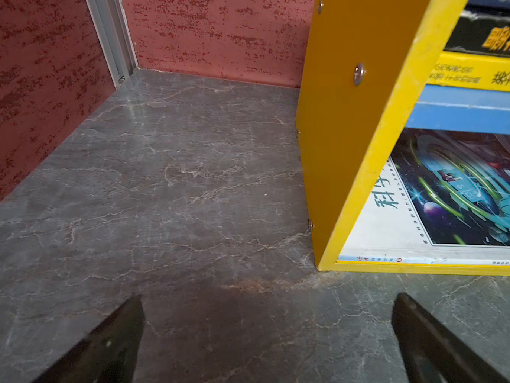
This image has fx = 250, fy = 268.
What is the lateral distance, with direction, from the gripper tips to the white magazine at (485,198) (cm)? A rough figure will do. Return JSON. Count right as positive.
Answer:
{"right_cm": 22}
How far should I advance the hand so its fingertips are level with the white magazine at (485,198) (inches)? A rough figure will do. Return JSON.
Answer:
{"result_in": 6}
